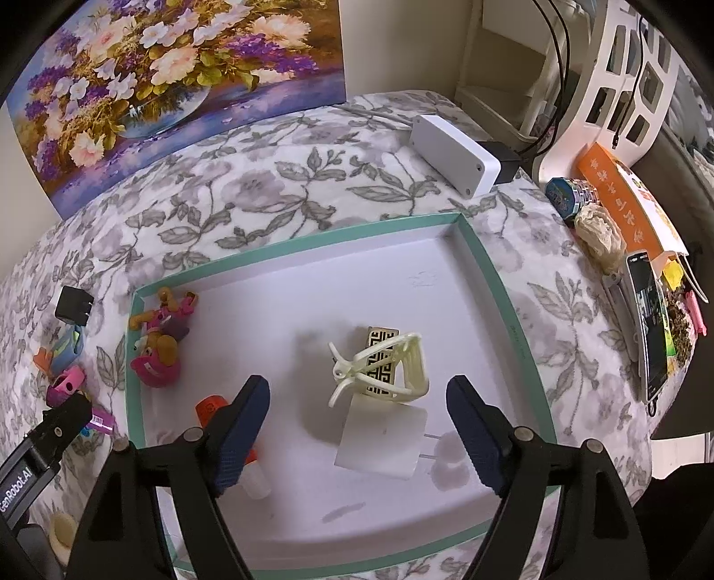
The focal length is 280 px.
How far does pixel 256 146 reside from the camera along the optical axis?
0.297m

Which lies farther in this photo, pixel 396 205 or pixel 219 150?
pixel 219 150

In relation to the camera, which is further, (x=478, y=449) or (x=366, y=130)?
(x=366, y=130)

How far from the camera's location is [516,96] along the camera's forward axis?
42.0 cm

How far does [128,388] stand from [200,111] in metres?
0.378

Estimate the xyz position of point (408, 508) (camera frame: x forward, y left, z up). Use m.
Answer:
(0.146, -0.036, -0.136)

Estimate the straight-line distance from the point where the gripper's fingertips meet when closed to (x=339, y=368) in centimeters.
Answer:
1.2

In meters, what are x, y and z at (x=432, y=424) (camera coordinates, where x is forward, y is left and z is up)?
(0.169, -0.052, -0.080)

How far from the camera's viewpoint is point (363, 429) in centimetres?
13.0

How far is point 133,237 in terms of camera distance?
242mm

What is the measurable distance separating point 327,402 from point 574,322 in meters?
0.234

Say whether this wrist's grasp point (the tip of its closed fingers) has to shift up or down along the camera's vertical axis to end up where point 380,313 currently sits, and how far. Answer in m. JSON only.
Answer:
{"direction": "up", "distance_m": 0.031}

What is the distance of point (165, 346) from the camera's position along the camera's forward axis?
160mm

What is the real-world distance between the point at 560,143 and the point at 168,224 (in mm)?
485

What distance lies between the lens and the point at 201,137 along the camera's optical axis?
1.026 feet

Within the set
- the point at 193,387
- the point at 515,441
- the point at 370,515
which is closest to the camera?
the point at 515,441

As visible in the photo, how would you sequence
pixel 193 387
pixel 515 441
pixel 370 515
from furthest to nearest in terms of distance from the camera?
pixel 193 387
pixel 370 515
pixel 515 441

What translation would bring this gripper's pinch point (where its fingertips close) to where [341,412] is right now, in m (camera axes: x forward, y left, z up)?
(0.045, 0.011, -0.034)

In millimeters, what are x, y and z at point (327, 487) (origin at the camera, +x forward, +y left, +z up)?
(153, 19, -120)

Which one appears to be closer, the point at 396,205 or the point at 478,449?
the point at 478,449

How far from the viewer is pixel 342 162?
27.6 centimetres

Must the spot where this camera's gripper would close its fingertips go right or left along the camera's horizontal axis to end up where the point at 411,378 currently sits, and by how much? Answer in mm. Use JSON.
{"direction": "right", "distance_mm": 25}

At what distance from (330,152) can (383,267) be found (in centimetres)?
16.5

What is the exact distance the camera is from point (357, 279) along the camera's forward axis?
21.4cm

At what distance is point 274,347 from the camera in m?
0.192

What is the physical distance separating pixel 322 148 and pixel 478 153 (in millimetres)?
173

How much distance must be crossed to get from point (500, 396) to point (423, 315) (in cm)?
8.6
